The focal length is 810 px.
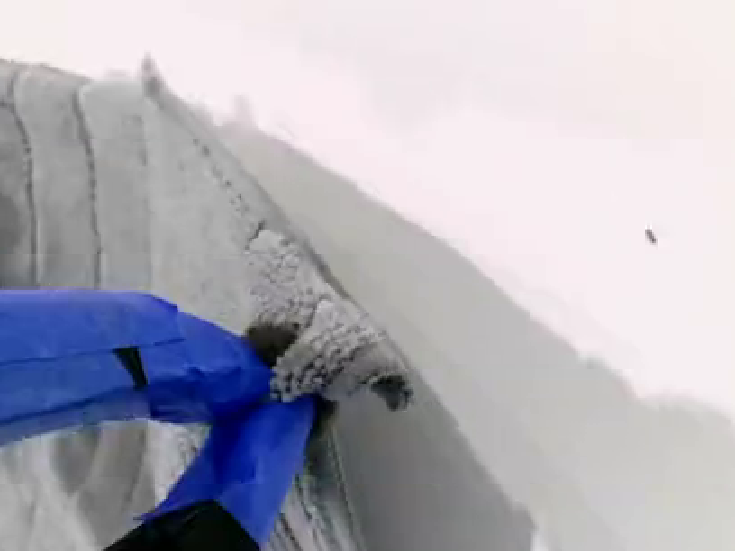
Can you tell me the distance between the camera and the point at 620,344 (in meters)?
0.169

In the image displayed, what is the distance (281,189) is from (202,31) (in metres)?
0.044

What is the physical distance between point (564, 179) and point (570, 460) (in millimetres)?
62

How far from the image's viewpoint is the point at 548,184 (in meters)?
0.170

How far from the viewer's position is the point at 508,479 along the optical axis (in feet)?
0.611

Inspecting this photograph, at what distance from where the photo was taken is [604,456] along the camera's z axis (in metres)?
0.176

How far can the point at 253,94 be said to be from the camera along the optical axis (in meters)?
0.200

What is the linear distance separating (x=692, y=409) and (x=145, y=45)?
0.515 ft

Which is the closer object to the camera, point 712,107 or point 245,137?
point 712,107

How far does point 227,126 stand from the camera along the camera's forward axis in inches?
8.02

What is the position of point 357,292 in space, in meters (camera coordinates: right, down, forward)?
(-0.002, 0.004, 0.196)

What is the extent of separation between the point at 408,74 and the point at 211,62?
0.054m

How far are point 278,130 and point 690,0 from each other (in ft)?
0.309

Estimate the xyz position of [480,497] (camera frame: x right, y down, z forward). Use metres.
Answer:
(0.027, 0.053, 0.191)

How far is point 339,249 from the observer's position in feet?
0.646

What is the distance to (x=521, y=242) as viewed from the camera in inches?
6.95

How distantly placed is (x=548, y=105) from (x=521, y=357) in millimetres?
54

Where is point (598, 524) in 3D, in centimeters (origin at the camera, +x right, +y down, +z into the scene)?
(5.1, 5.5, 17.9)

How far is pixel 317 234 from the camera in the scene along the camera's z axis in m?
0.199
